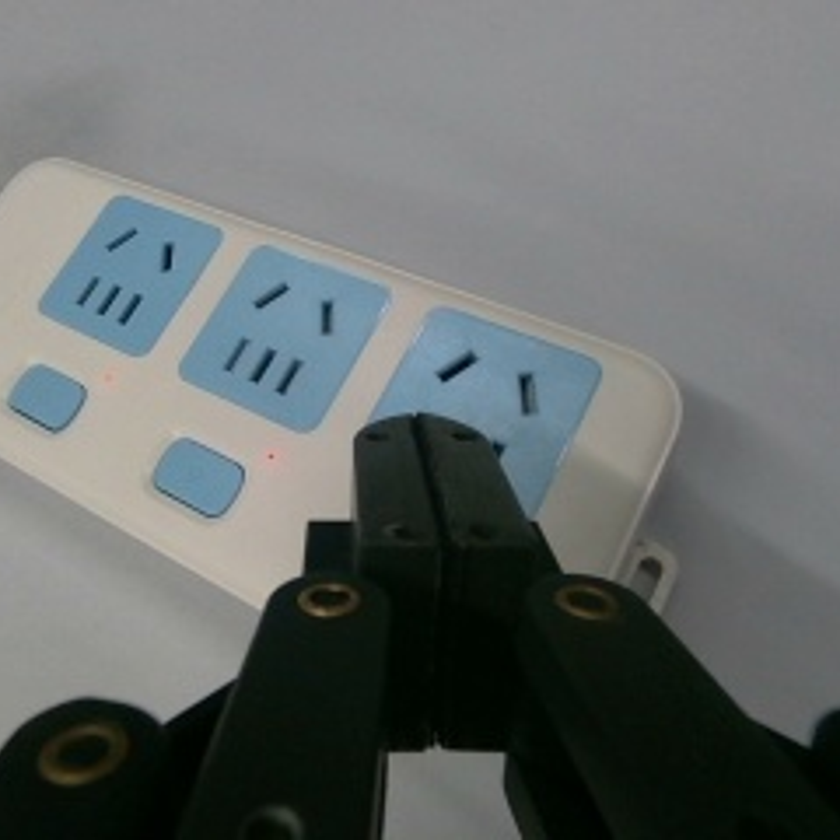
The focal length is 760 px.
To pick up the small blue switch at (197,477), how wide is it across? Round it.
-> 1 centimeter
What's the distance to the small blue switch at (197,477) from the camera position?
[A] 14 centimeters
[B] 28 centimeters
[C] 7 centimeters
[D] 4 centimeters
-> A
